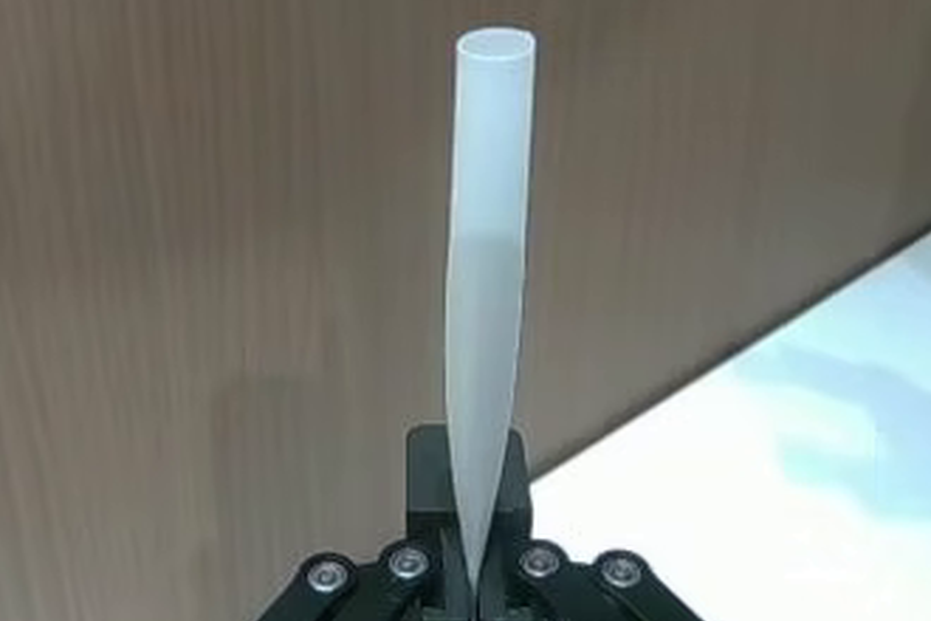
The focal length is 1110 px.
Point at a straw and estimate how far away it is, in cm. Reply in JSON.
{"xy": [489, 241], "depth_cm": 14.1}
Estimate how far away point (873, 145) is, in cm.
66.4
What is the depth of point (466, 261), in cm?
14.2
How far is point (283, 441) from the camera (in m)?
0.399
